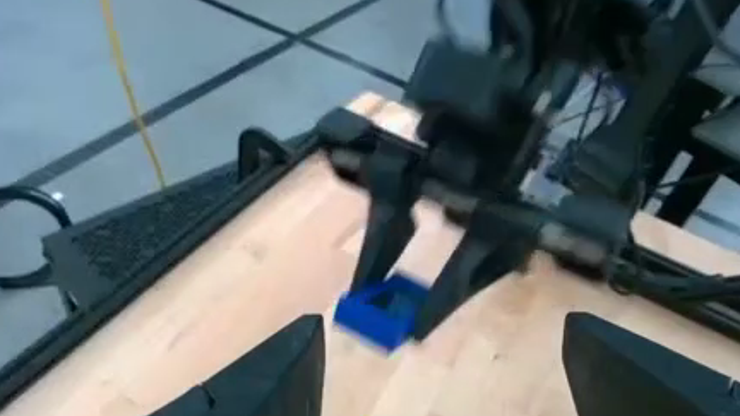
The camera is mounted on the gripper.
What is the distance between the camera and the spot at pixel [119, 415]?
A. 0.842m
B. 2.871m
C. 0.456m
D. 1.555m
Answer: C.
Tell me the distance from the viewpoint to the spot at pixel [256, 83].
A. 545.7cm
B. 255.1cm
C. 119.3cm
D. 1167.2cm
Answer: B.
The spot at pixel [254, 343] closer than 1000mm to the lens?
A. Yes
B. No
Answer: A.
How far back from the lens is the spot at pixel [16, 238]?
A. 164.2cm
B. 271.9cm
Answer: A.
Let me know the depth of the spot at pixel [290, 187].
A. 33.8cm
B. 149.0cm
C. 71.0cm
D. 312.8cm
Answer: C.
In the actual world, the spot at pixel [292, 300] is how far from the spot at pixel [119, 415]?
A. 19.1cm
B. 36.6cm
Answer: A.
